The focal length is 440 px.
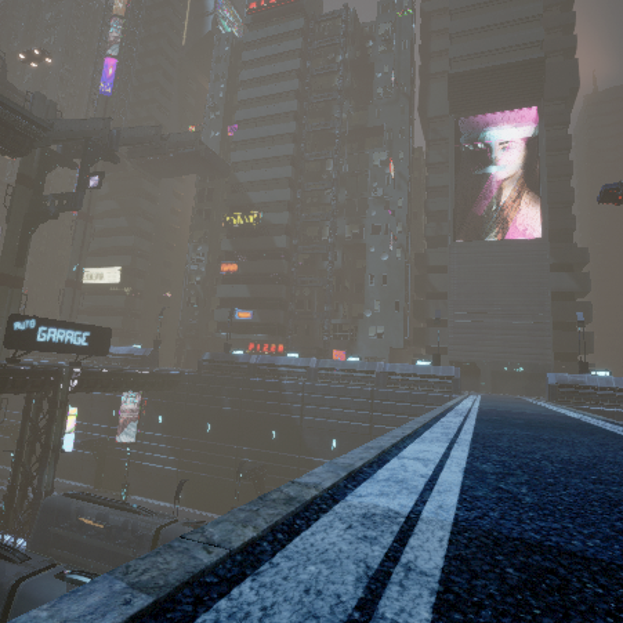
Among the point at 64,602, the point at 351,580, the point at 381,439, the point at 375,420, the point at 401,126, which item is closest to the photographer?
the point at 64,602

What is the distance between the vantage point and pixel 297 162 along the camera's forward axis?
183ft

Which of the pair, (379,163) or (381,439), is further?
(379,163)

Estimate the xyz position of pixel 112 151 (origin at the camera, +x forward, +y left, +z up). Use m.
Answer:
(38.72, 18.17, 14.66)

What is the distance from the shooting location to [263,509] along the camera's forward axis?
2.55 meters

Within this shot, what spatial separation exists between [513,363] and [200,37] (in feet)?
226

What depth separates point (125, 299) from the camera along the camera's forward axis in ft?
204

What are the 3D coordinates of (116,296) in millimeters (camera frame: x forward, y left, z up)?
(62797, 28293, 2346)

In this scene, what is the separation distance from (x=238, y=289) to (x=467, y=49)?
36.7 m

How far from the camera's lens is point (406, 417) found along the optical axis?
35.3 meters

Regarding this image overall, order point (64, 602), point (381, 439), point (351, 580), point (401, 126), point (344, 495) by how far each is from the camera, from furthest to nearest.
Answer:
point (401, 126), point (381, 439), point (344, 495), point (351, 580), point (64, 602)

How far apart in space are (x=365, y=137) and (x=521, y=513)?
5784cm

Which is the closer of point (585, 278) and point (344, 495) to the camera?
point (344, 495)

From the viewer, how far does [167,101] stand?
6926cm

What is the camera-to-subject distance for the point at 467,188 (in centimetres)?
6601

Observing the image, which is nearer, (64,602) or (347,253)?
(64,602)

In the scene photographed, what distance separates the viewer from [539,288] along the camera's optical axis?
43498 millimetres

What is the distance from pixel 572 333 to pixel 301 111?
40603 millimetres

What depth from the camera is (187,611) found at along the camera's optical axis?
1.55 meters

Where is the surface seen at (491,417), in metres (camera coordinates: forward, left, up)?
(11.38, -4.44, -2.61)

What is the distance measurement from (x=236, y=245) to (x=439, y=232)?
24293mm

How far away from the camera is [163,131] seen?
2728 inches

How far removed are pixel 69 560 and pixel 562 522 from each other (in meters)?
29.8
